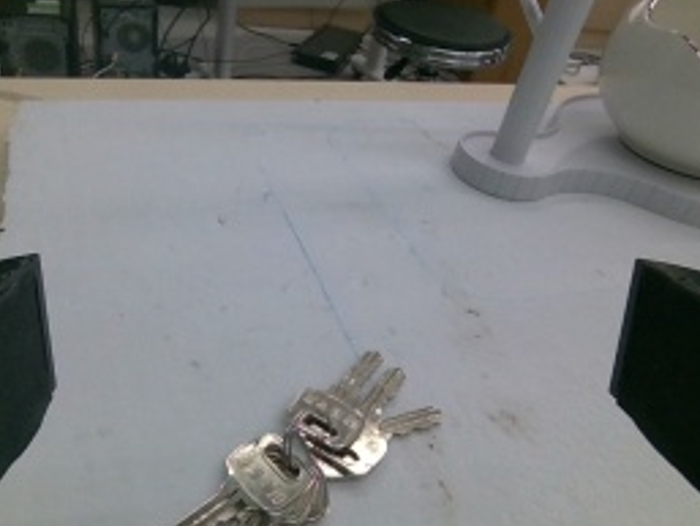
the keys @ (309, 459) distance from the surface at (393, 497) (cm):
3
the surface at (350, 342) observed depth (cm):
24
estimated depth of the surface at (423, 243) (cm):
30
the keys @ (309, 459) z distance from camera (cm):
18
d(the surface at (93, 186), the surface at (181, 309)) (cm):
10
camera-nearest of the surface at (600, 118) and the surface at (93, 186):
surface at (93, 186)
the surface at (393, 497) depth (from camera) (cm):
19
